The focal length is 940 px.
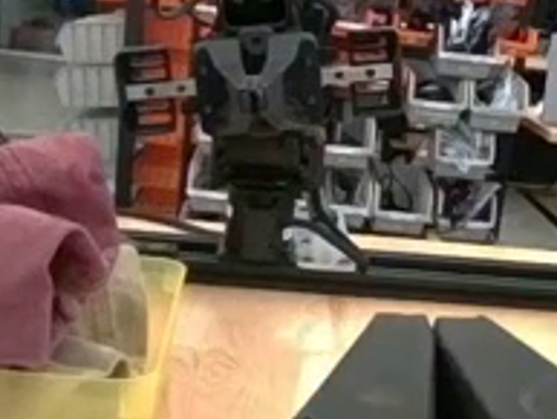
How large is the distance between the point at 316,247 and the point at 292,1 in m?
0.24

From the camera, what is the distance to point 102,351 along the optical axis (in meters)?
0.47

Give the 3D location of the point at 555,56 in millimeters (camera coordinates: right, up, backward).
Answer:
(630, 348, -2068)

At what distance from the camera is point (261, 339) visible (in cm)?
65.0

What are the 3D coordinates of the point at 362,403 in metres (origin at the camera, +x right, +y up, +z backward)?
(0.007, -0.015, -0.075)

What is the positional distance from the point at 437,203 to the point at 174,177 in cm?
70.6

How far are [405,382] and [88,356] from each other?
40.2cm

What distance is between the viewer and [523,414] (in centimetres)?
7.3

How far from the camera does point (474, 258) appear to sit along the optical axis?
0.81 metres

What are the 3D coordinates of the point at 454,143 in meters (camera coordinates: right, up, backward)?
(0.396, 0.150, -2.066)

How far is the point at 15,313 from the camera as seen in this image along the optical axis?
16.52 inches

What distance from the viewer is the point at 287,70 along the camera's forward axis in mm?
569

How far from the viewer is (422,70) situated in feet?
6.95

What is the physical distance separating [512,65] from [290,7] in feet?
5.33

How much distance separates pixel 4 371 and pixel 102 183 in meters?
0.13

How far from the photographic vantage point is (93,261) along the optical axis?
44.7 centimetres

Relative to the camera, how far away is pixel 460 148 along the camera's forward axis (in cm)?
206.4

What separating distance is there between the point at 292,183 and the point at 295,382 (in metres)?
0.22
